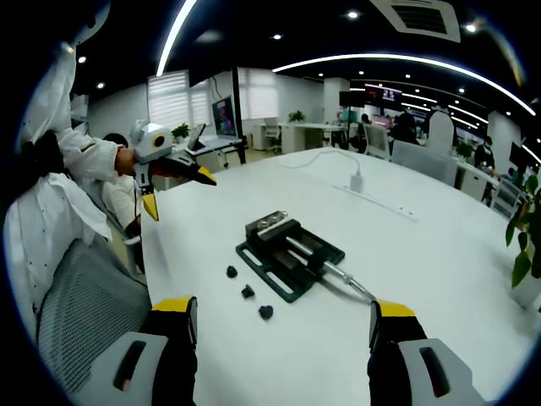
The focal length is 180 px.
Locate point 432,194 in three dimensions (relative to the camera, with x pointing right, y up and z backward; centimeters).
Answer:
(61.1, 8.6, -52.1)

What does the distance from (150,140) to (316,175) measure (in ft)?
1.841

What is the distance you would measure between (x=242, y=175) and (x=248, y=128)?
4624mm

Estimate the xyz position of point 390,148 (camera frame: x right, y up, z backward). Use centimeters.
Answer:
(136.9, 84.3, -180.2)

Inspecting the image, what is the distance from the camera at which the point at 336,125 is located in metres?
3.854

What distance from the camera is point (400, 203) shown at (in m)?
0.462

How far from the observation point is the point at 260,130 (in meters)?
4.293

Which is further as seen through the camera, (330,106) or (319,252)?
(330,106)

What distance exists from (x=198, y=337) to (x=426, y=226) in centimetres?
54.1

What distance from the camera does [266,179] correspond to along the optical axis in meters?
0.626

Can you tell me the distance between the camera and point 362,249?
0.311 metres

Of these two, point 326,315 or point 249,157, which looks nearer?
point 326,315

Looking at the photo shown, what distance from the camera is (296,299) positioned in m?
0.229

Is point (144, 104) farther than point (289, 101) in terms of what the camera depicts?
No

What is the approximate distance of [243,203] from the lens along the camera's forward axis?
0.481 m

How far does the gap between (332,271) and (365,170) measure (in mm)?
658

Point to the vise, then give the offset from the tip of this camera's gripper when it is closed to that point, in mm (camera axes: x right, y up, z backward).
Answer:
(292,249), offset (17, 9, -163)

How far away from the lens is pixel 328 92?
5111 millimetres
